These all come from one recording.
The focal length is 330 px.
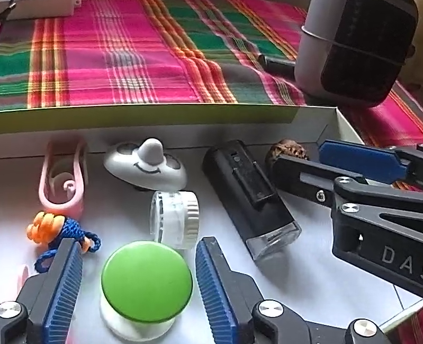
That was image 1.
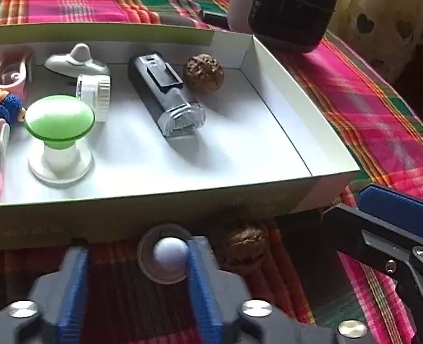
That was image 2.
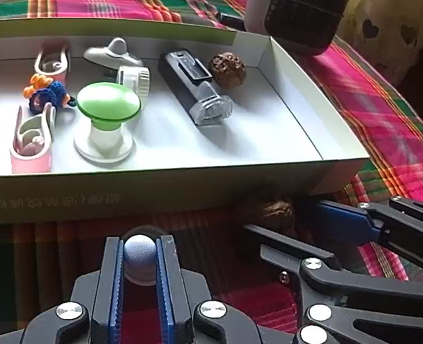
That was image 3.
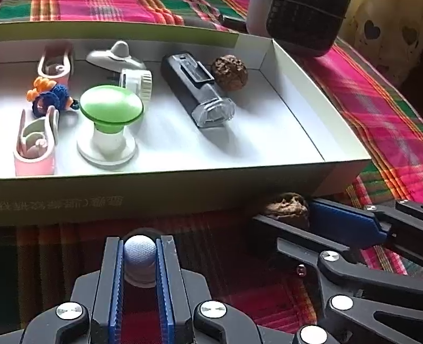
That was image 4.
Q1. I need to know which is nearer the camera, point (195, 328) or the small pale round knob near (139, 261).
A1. point (195, 328)

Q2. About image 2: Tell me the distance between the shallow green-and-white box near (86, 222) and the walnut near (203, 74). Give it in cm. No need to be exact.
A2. 14

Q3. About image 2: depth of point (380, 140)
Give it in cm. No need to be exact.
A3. 29

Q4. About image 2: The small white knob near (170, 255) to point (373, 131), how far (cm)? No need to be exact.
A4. 26

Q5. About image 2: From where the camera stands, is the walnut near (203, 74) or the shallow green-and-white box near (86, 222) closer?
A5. shallow green-and-white box

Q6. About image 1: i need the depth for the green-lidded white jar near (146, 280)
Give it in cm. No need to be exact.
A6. 11

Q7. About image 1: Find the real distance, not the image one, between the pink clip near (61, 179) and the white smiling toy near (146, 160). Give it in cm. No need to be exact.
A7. 4

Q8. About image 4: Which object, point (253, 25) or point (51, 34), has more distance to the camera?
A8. point (253, 25)

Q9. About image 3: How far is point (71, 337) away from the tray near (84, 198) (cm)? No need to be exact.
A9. 7

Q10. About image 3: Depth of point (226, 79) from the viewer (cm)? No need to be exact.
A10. 24

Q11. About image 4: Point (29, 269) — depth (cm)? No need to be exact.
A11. 12

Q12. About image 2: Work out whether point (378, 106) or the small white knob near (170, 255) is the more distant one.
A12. point (378, 106)

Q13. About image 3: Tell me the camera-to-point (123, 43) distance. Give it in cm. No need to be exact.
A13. 20

